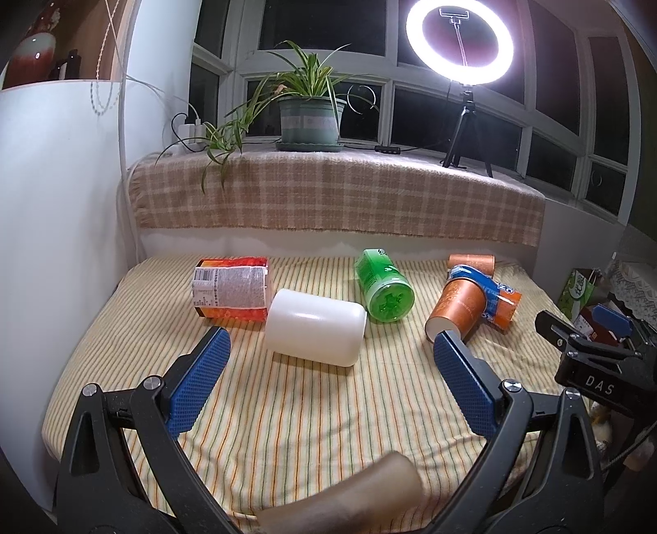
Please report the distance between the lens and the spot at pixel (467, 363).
7.8 centimeters
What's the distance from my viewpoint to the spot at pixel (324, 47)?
85.6 centimeters
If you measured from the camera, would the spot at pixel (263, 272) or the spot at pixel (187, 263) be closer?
The spot at pixel (263, 272)
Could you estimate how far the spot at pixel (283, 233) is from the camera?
46.2 centimeters
